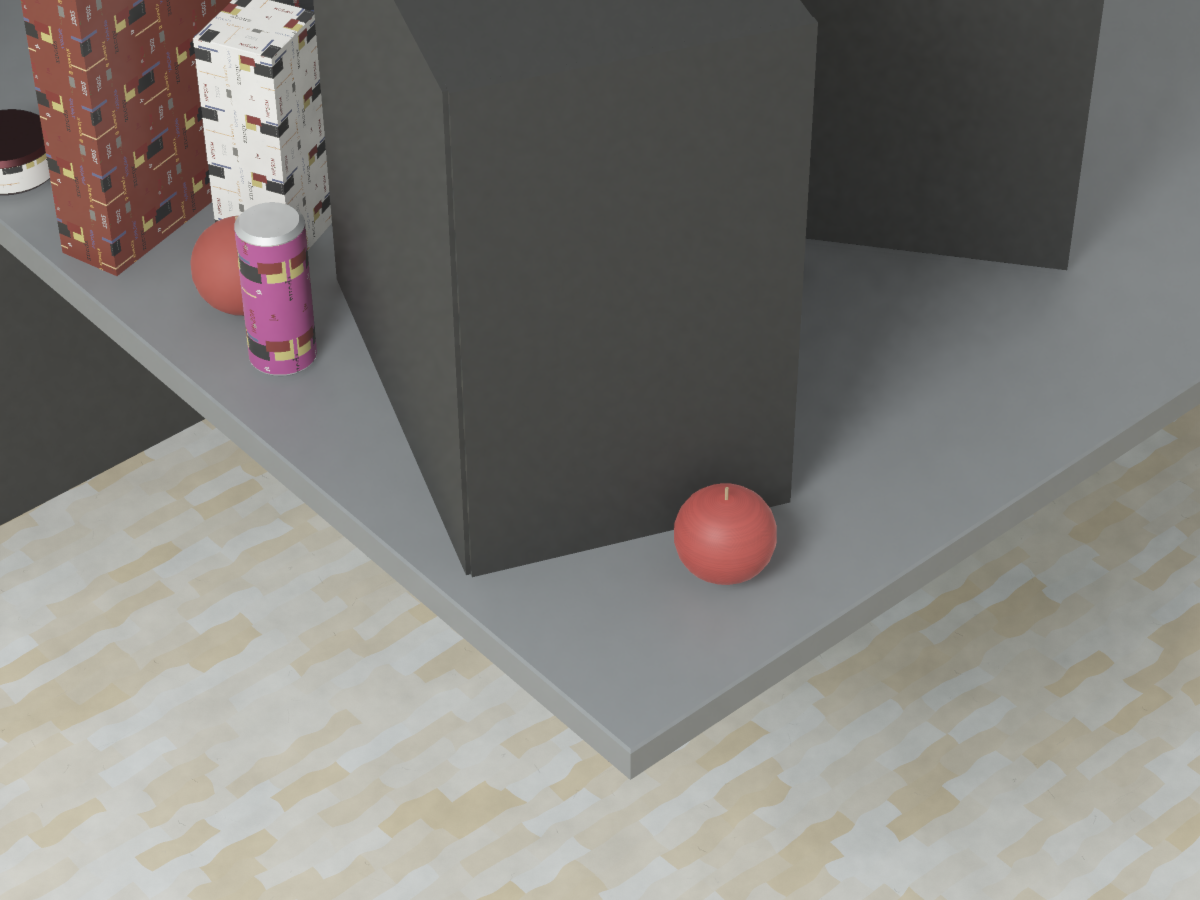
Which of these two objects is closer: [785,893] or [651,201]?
[651,201]

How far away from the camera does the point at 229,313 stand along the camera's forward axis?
2.18 m

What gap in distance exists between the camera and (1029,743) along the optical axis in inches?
106.34

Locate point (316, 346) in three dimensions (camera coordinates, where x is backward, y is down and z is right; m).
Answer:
(-2.150, -0.081, -0.221)

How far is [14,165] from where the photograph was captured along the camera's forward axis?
229.7 cm

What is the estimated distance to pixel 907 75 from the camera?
2.14 m

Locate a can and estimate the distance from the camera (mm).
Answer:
(276, 288), 2077 mm

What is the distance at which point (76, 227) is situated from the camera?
222.6cm

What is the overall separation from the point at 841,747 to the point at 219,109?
37.04 inches

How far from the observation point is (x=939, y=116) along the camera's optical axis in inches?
85.07

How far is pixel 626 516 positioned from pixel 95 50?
0.55 meters

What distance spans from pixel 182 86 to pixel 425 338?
0.42 meters

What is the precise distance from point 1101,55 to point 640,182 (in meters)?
0.82

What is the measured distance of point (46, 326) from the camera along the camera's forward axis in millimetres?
2840

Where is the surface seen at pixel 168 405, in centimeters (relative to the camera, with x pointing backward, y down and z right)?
(-302.1, -4.9, -47.3)

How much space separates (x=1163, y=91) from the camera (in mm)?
2429

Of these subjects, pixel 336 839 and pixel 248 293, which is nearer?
pixel 248 293
